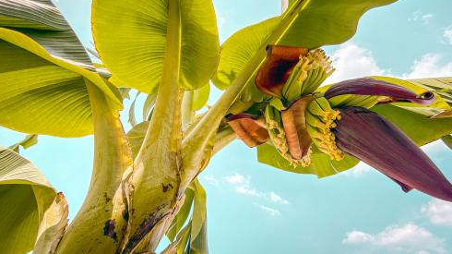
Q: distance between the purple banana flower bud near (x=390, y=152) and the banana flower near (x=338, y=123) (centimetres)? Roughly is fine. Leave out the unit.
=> 12
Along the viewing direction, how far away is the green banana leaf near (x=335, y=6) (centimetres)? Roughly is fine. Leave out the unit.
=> 86
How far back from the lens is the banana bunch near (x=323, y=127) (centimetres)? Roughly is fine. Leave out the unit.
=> 70
